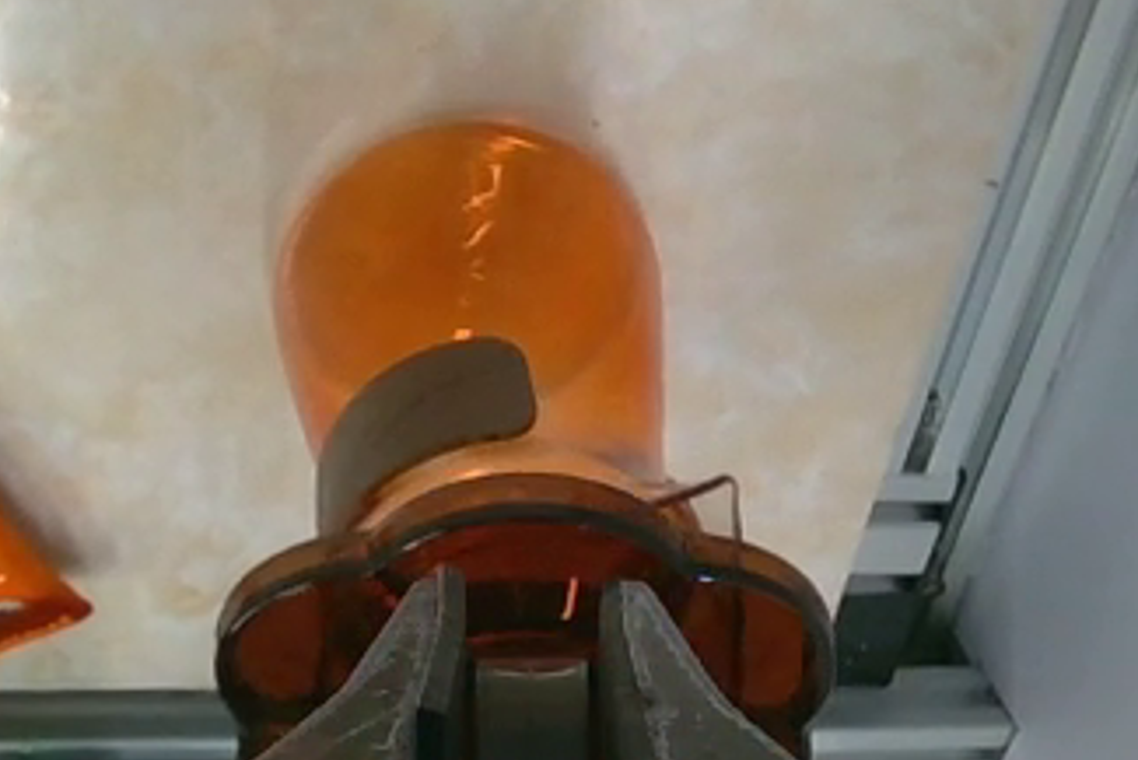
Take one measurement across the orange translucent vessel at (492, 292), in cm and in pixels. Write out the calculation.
Physical size ≈ 8.6 cm
Opposite edges: (278, 292), (660, 292)
Size in pixels = 660 - 278 = 382 px
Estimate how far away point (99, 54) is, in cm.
28.3
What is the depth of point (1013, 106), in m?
0.324
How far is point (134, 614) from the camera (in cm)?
37.6
